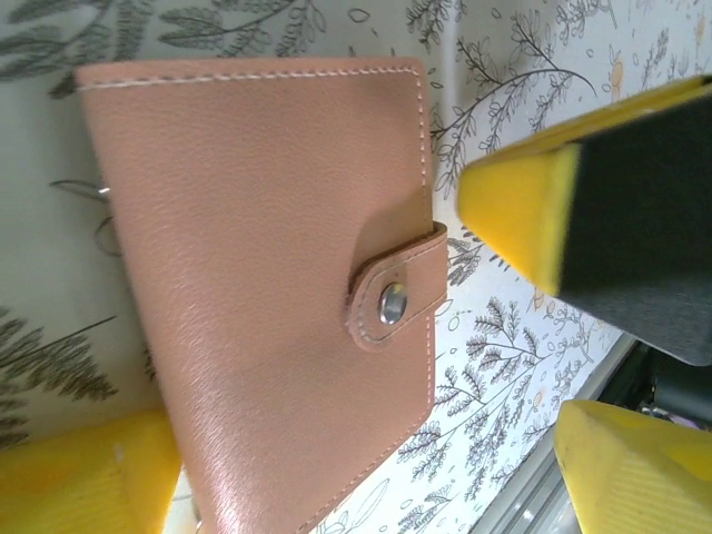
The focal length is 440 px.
Question: The gripper needs to line up with the metal snap at pixel x=392, y=303; what side-to-side move does that take in centimetres?
Answer: right 0.5 cm

Question: Are the gripper and the card holder at pixel x=268, y=278 aligned to within 2 cm? Reply YES or NO.
Answer: NO

Question: Along the approach axis only, how far from the fingertips to the flowered table cloth at pixel x=523, y=367 in centimetres?
Answer: approx. 10.5 cm

Question: I'm aiming for the flowered table cloth at pixel x=523, y=367: left or right from here?
Answer: right

Question: How far should I advance the hand so its fingertips are level with the metal snap at pixel x=392, y=303 in centimetres?
Answer: approx. 1.6 cm

